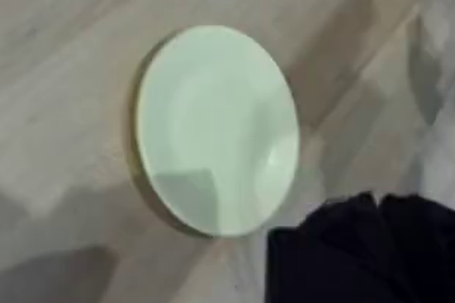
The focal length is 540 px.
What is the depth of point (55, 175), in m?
0.239
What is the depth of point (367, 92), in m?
0.407
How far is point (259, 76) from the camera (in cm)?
32.3
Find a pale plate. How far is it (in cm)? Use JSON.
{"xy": [217, 117], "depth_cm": 30.1}
